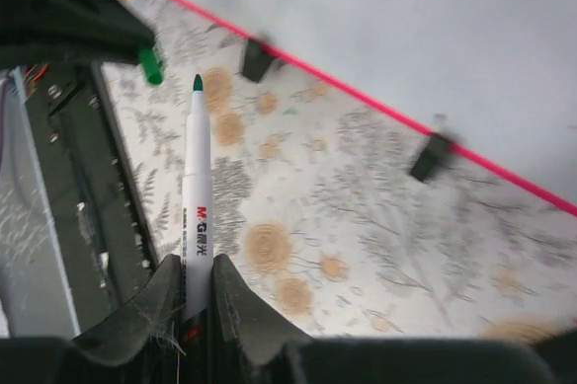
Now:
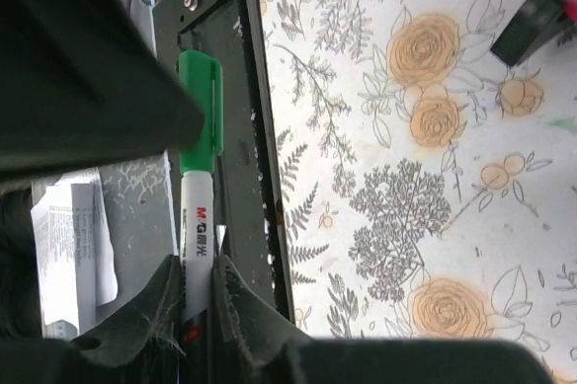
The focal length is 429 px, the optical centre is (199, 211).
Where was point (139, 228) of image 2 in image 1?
[31, 287]
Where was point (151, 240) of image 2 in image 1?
[45, 292]
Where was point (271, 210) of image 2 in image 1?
[139, 226]
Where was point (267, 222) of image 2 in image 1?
[138, 236]
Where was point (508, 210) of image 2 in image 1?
[278, 168]
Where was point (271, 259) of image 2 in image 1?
[146, 263]
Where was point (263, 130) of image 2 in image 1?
[123, 170]
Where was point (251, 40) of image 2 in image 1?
[104, 109]
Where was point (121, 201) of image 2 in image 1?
[10, 270]
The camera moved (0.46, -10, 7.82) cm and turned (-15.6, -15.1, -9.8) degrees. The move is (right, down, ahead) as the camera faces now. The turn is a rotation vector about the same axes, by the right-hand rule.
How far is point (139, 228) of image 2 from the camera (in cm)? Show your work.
Match in image 1: (31, 287)
Lens distortion: small
With the camera's turn undone = (31, 287) rotated by (15.6, 15.1, 9.8) degrees = (152, 150)
Disparity in y = 150 - 228 = -78 px
Pixels from centre = 150 - 211 = -61 px
Depth = (focal length * move down - pixels from centre * move ahead) / disparity = (429 * (-10) - (-61) * 7.82) / (-78) = (-4290 - (-477.02)) / (-78) = -3812.98 / (-78) = 48.9 cm
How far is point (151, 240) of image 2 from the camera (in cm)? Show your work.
Match in image 1: (45, 292)
Lens distortion: small
With the camera's turn undone = (45, 292) rotated by (15.6, 15.1, 9.8) degrees = (164, 157)
Disparity in y = 157 - 240 = -83 px
Pixels from centre = 157 - 211 = -54 px
Depth = (focal length * move down - pixels from centre * move ahead) / disparity = (429 * (-10) - (-54) * 7.82) / (-83) = (-4290 - (-422.28)) / (-83) = -3867.72 / (-83) = 46.6 cm
